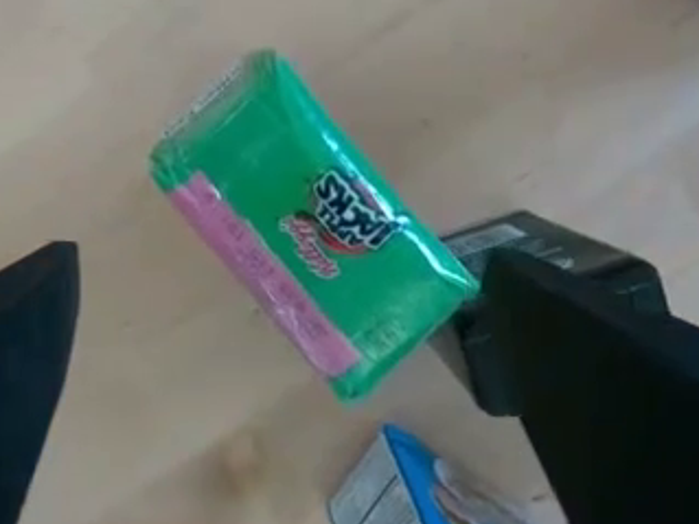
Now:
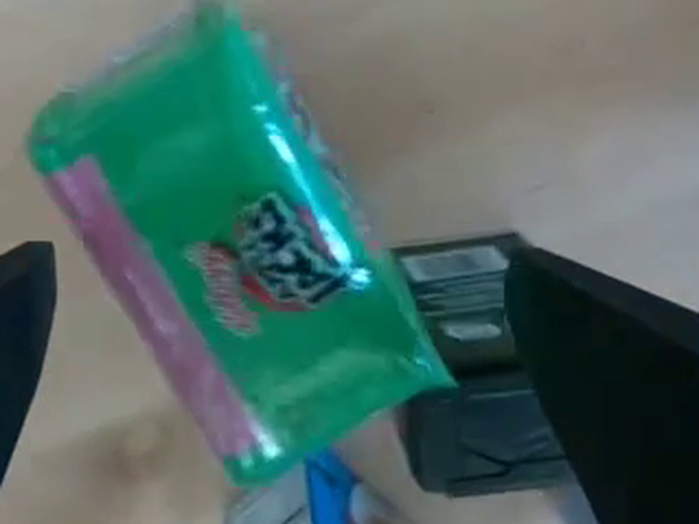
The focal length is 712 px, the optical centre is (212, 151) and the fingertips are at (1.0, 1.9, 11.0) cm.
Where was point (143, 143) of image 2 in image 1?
[235, 154]
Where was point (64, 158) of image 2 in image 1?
[181, 177]
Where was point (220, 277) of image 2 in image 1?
[306, 238]
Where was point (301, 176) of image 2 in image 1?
[348, 158]
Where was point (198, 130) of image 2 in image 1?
[271, 136]
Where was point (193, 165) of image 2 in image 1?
[273, 161]
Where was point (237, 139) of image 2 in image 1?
[299, 137]
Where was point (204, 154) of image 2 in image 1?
[279, 152]
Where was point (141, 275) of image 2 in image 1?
[248, 248]
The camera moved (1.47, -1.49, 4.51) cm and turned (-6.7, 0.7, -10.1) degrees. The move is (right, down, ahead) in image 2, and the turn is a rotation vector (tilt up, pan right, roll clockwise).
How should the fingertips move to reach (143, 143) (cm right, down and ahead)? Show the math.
Same point in image 1: (235, 154)
Lens distortion: small
With the camera's turn undone = (235, 154) rotated by (6.7, -0.7, 10.1) degrees = (233, 74)
Disparity in x = 233 - 143 = 90 px
Pixels from centre = 233 - 212 = 21 px
Depth = (focal length * move right - pixels from centre * move ahead) / disparity = (712 * 1.47 - 21 * 4.51) / 90 = (1046.64 - 94.71) / 90 = 951.93 / 90 = 10.6 cm
Right of the camera = (x - centre x) * depth / focal length = (143 - 212) * 10.6 / 712 = -1.0 cm
Down from the camera = (y - centre y) * depth / focal length = (143 - 151) * 10.6 / 712 = -0.1 cm
Offset = (right, down, depth) - fingertips = (-1.0, -0.1, 10.6) - (1.0, 1.9, 11.0) = (-2.0, -2.0, -0.4) cm
Between the fingers? no
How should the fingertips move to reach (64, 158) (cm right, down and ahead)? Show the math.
Same point in image 1: (181, 177)
Lens distortion: small
With the camera's turn undone = (181, 177) rotated by (6.7, -0.7, 10.1) degrees = (175, 87)
Disparity in x = 175 - 64 = 111 px
Pixels from centre = 175 - 212 = -37 px
Depth = (focal length * move right - pixels from centre * move ahead) / disparity = (712 * 1.47 - (-37) * 4.51) / 111 = (1046.64 - (-166.87)) / 111 = 1213.51 / 111 = 10.9 cm
Right of the camera = (x - centre x) * depth / focal length = (64 - 212) * 10.9 / 712 = -2.3 cm
Down from the camera = (y - centre y) * depth / focal length = (158 - 151) * 10.9 / 712 = 0.1 cm
Offset = (right, down, depth) - fingertips = (-2.3, 0.1, 10.9) - (1.0, 1.9, 11.0) = (-3.3, -1.8, -0.1) cm
Between the fingers? maybe
